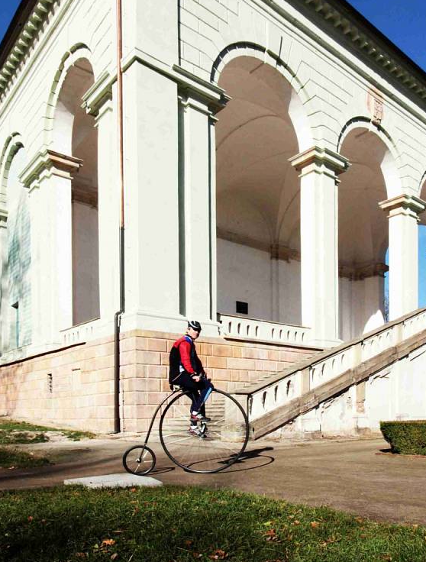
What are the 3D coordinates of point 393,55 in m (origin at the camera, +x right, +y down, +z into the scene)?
(6.95, -8.69, 21.74)

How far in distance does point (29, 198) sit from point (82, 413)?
28.5 ft

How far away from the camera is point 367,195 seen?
29892 mm

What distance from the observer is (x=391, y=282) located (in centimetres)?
2186

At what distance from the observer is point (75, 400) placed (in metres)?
14.5

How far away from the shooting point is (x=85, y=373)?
14.0m

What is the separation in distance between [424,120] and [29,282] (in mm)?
17373

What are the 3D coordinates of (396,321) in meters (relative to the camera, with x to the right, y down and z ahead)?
(5.15, 1.15, 15.80)

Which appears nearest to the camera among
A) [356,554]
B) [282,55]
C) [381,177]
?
[356,554]

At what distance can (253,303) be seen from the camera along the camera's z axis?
2881 cm

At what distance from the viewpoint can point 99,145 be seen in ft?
48.5

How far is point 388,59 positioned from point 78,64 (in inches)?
466

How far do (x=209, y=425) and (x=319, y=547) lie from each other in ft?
21.5

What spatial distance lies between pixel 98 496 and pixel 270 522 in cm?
164

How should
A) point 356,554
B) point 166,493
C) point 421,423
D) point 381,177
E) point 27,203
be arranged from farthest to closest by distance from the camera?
point 381,177 > point 27,203 > point 421,423 > point 166,493 > point 356,554

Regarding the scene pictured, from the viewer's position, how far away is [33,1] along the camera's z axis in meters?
18.0

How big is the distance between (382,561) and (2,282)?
2168cm

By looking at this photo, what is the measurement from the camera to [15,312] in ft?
71.1

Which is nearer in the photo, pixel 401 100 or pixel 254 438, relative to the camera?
pixel 254 438

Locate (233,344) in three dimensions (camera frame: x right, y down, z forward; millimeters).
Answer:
(537, 1628, 14394)

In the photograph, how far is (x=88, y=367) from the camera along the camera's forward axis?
13830mm

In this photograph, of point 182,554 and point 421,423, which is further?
point 421,423

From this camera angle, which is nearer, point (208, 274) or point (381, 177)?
point (208, 274)
